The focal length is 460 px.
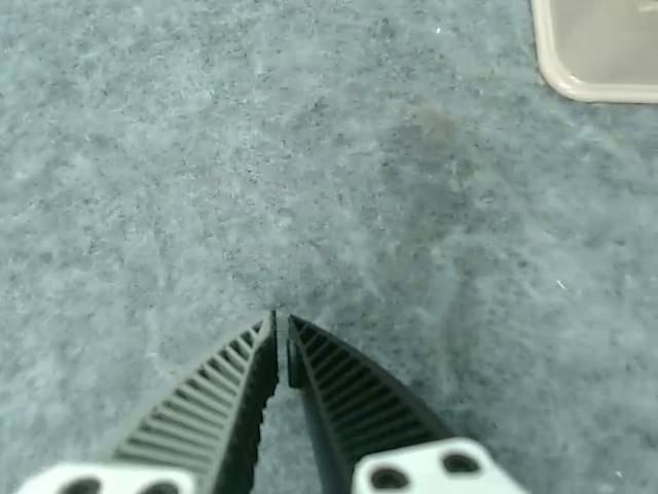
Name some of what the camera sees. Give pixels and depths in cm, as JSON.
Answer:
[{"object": "basket", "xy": [591, 58], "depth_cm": 17.4}]

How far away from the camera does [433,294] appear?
0.154m

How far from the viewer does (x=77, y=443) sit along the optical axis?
0.143 metres

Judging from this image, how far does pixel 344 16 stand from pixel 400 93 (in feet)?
0.131

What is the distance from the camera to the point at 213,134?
6.59 inches

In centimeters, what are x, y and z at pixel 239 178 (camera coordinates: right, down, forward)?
(-3.2, -2.5, 16.3)

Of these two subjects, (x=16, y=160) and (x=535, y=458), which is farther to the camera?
(x=16, y=160)

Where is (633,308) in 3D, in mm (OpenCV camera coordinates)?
(100, 20, 153)

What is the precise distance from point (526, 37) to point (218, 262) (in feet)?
0.472

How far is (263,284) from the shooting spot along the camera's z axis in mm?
154

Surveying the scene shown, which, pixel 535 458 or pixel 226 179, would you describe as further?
pixel 226 179

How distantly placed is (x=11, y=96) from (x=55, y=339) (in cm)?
9.4

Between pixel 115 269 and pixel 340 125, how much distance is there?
93 millimetres

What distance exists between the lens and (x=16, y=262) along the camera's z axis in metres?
0.156

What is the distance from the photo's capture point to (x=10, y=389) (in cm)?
14.6

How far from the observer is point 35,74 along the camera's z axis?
0.176m

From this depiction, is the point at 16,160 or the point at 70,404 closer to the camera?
the point at 70,404

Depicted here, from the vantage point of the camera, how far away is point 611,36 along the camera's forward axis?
0.175 metres
